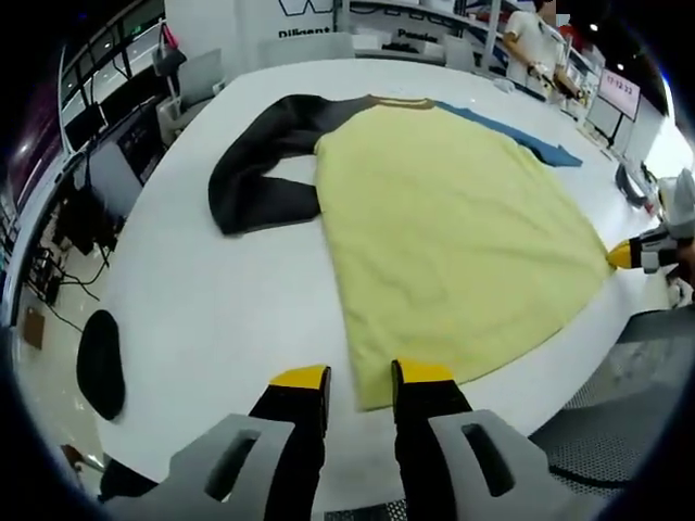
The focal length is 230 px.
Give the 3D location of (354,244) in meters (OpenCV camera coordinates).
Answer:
(0.002, -0.011, 0.168)

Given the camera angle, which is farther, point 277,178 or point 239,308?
point 277,178

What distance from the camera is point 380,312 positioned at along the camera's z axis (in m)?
0.141

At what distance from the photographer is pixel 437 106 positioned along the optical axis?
33.6 centimetres

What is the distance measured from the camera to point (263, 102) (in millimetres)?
366

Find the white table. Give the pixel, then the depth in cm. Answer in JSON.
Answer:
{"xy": [196, 315], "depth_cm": 13.7}

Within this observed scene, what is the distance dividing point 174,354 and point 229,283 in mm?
72

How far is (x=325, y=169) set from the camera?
20.6 cm

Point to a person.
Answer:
(538, 45)

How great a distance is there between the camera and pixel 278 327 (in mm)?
137

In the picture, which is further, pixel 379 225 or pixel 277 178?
pixel 277 178

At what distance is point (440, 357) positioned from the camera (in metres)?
0.124

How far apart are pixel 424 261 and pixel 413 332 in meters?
0.054

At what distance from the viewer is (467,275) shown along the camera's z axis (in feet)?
0.510

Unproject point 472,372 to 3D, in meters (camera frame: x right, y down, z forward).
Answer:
(0.076, 0.071, 0.119)

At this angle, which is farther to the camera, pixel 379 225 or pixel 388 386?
pixel 379 225

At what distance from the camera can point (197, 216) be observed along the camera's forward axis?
7.47 inches

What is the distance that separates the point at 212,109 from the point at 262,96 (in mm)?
136

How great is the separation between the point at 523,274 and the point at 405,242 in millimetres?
109
